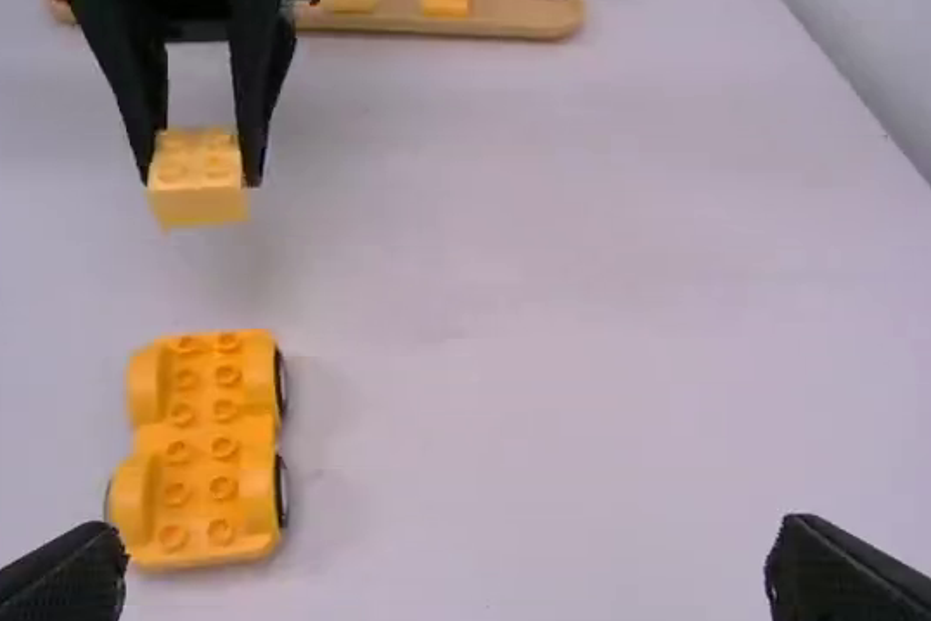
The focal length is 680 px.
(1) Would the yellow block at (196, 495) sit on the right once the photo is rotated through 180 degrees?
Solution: Yes.
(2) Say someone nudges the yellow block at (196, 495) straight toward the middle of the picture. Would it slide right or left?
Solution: Right.
